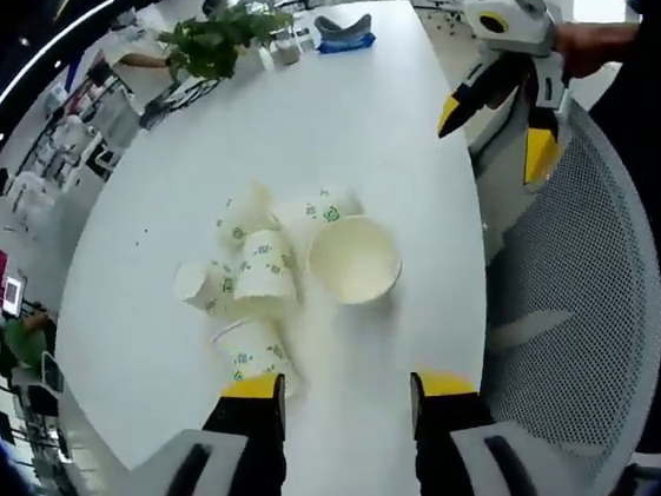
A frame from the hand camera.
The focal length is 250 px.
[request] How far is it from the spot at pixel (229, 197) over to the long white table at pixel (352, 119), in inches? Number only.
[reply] 9.9
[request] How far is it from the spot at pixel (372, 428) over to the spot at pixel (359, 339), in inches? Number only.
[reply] 3.8
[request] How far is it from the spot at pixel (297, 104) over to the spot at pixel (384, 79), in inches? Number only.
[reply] 7.8
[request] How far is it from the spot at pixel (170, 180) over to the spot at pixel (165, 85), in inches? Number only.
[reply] 45.2
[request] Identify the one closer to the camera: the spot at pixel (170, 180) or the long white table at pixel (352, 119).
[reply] long white table at pixel (352, 119)
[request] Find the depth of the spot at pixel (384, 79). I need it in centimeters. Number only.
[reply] 45.0
